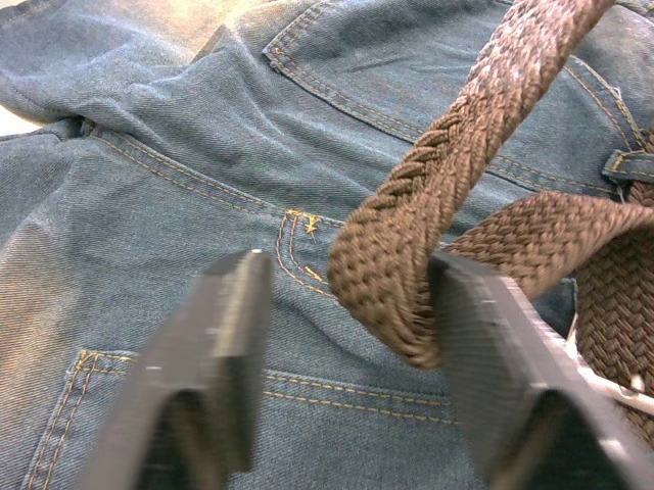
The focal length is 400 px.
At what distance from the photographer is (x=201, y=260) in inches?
7.76

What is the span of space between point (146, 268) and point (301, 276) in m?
0.078

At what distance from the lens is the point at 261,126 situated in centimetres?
22.4

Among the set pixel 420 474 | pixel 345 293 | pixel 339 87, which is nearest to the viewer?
pixel 345 293

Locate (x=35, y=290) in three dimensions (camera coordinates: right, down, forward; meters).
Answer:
(-0.136, 0.021, 0.188)

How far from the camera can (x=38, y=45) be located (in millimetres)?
292

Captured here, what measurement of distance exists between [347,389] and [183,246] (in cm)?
10.5

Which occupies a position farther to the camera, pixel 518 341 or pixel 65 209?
pixel 65 209

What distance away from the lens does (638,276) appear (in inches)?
5.61

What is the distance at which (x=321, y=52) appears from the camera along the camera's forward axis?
0.813 feet

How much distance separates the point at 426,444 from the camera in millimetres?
154

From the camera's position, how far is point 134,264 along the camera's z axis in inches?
7.78

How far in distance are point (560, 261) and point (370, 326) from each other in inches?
2.30

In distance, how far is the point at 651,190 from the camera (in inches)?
7.08

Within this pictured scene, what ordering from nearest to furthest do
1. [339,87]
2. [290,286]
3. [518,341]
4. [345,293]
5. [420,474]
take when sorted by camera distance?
[518,341] < [345,293] < [420,474] < [290,286] < [339,87]

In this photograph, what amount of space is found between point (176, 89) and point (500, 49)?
16.6 cm

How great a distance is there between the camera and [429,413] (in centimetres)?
15.6

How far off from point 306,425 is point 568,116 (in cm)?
21.0

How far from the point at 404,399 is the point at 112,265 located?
150 mm

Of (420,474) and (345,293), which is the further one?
(420,474)

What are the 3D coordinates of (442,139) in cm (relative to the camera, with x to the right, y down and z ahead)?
(3.1, -2.8, 10.7)

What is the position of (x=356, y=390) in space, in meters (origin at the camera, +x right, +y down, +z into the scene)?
(0.013, 0.059, 0.165)

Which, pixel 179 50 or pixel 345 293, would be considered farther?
pixel 179 50
